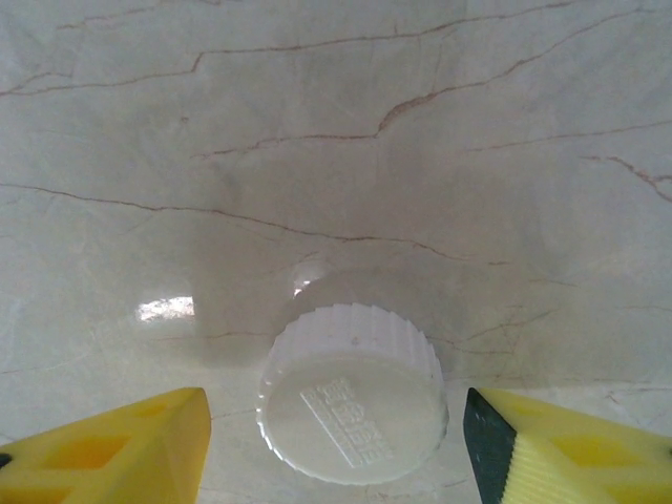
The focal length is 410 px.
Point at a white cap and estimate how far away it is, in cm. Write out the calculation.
Pixel: (353, 412)
Endpoints: (259, 394), (444, 394)
Apparent size = 444 - 259 = 185 px
Actual size: about 3.8 cm
Depth = focal length * actual size / apparent size = 410 * 3.8 / 185 = 8.4 cm
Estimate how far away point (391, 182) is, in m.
0.079
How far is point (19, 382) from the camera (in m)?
0.111
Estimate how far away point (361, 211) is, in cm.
8.2
